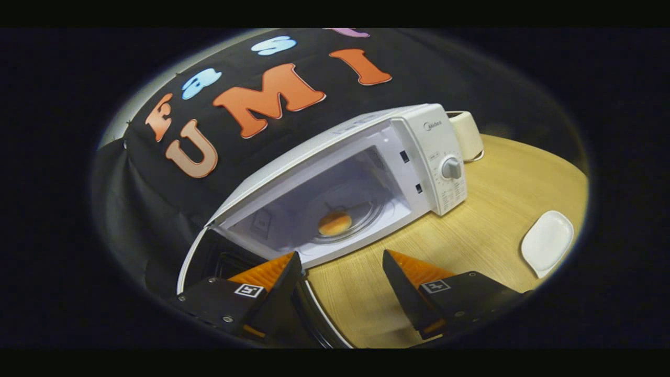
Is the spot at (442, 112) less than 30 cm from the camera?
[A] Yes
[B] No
A
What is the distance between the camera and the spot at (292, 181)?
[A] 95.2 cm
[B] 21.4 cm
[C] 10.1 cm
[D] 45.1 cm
B
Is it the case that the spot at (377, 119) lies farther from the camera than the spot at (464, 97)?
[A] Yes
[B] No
B
